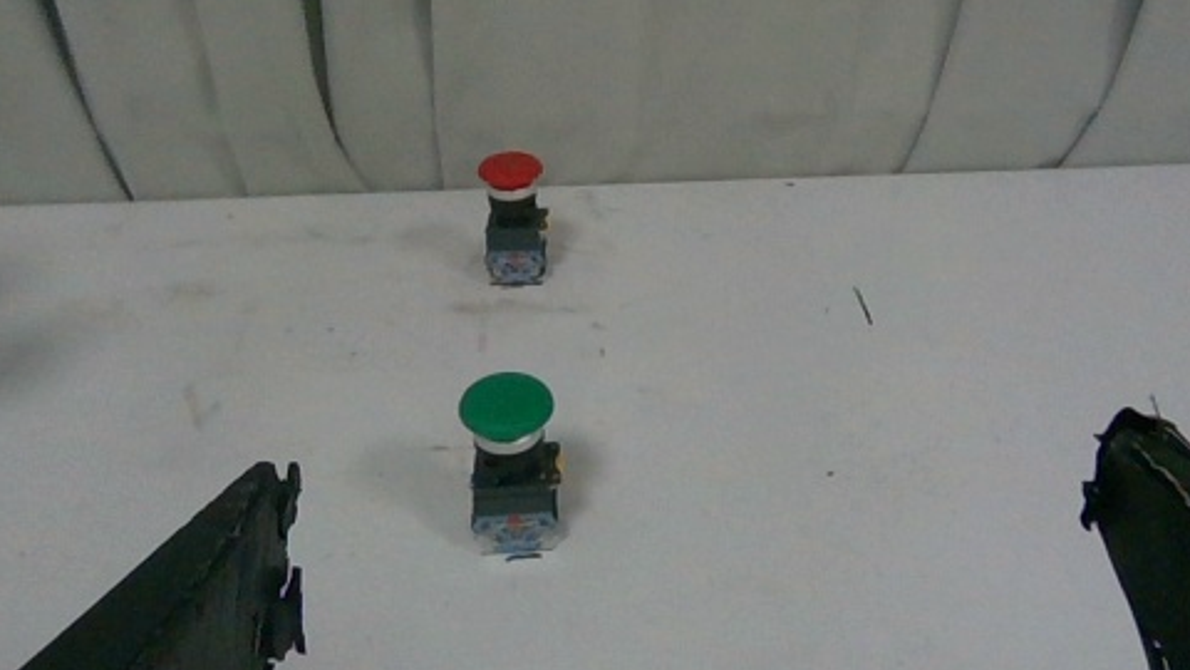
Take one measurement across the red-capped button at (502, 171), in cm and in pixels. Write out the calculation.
True span ≈ 3.6 cm
Endpoints: (479, 171), (541, 171)
Span in pixels = 541 − 479 = 62 px
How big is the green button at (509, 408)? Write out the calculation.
True span ≈ 3.7 cm
Endpoints: (459, 408), (551, 408)
Span in pixels = 551 − 459 = 92 px
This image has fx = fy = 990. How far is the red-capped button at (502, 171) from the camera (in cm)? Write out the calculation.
Depth = focal length × true span / span in pixels = 990 × 3.6 / 62 = 57.5 cm
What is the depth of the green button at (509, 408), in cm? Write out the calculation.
Depth = focal length × true span / span in pixels = 990 × 3.7 / 92 = 39.8 cm
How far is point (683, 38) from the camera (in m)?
0.644
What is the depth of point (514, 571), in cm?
42.2
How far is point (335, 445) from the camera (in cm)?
49.5
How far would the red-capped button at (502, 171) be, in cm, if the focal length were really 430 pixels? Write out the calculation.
Depth = focal length × true span / span in pixels = 430 × 3.6 / 62 = 25.0 cm
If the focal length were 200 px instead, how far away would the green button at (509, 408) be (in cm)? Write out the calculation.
Depth = focal length × true span / span in pixels = 200 × 3.7 / 92 = 8.0 cm
